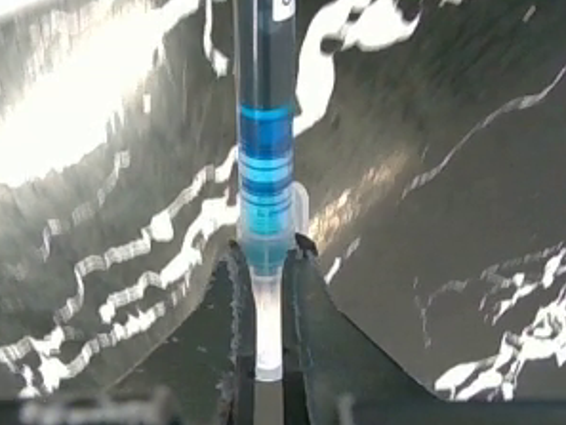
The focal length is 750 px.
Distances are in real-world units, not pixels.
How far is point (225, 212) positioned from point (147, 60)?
5.7cm

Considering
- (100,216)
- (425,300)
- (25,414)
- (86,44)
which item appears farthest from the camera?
(425,300)

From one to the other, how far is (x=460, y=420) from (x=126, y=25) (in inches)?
8.25

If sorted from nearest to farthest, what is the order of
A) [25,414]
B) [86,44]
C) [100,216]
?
[25,414] < [86,44] < [100,216]

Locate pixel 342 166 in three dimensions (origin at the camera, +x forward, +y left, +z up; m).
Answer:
(0.251, -0.020, 0.016)

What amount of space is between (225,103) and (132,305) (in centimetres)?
8.0

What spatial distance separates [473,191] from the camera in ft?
0.850

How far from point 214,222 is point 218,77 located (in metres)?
0.050

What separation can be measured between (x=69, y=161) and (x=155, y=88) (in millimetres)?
37

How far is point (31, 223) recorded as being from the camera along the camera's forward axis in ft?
0.817

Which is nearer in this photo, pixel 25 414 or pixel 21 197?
pixel 25 414

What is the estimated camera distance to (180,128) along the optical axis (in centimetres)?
24.1

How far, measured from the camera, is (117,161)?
0.243 metres

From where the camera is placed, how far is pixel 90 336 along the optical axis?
0.268 metres

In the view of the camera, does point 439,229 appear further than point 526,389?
No

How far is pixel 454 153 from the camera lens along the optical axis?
0.253 metres

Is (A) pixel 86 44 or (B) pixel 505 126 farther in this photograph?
(B) pixel 505 126

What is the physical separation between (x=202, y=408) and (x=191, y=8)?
0.564ft

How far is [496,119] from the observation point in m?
0.249

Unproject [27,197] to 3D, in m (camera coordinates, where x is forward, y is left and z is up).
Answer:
(0.245, 0.084, 0.005)

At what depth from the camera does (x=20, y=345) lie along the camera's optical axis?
0.875 ft

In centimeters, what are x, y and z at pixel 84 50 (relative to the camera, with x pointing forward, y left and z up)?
(22.8, 6.1, 5.0)

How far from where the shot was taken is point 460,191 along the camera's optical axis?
0.259 meters
